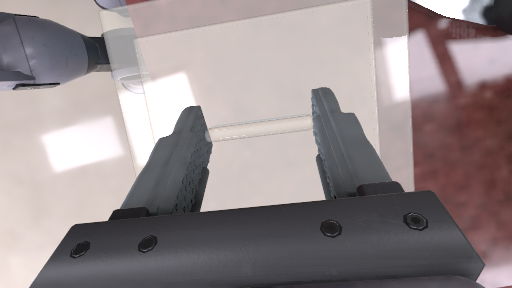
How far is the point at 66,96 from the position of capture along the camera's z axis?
1.128 meters

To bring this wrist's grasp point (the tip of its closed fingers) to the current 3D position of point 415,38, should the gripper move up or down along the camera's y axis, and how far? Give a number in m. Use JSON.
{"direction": "up", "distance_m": 0.064}

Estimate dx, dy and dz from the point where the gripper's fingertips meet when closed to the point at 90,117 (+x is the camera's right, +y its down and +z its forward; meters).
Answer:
(-0.699, -0.098, 0.984)

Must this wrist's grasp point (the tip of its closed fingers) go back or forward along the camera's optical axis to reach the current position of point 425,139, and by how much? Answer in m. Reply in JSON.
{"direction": "forward", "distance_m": 0.061}

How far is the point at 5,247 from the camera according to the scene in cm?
129.9

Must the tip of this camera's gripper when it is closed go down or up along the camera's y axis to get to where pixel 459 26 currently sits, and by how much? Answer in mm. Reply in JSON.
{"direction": "up", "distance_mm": 72}

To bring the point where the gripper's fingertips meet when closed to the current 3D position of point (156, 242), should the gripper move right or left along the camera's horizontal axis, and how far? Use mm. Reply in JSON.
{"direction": "left", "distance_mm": 25}

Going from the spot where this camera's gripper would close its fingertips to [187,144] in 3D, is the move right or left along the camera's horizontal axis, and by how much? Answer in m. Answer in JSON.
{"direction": "left", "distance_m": 0.031}

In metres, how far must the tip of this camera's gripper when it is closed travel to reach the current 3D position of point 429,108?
0.145

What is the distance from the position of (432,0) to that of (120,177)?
4.079ft

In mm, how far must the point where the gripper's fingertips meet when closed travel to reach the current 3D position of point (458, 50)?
165

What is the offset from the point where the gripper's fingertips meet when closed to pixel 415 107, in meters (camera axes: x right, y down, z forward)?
(0.123, -0.014, 0.057)

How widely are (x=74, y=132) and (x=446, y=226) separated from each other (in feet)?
4.502

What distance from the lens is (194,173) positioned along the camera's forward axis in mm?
125

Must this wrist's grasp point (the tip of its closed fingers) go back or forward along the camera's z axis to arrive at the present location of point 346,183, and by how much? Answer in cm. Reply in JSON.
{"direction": "back", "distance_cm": 6.9}

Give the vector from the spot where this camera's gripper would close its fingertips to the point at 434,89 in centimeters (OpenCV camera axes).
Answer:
(13.5, -2.8, 5.3)

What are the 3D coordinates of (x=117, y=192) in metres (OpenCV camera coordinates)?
(-0.612, 0.214, 1.191)

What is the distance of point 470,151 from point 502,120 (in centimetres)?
3.1

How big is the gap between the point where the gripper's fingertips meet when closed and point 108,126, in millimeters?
1167

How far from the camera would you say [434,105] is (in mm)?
208
